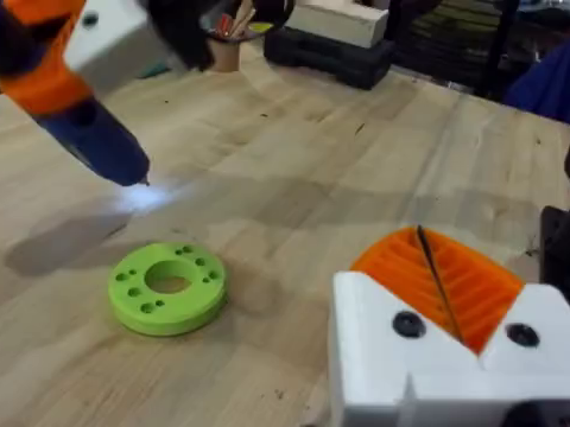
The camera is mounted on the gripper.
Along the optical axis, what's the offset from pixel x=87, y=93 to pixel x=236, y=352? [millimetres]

76 millimetres.

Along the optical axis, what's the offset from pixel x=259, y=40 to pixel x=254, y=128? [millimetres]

-370 millimetres.

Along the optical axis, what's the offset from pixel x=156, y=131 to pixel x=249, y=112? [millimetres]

94 millimetres.

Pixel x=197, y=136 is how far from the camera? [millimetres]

621 millimetres.

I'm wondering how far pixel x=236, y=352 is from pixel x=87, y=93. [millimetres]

214 millimetres.

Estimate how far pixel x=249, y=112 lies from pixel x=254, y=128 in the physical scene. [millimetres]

60 millimetres.

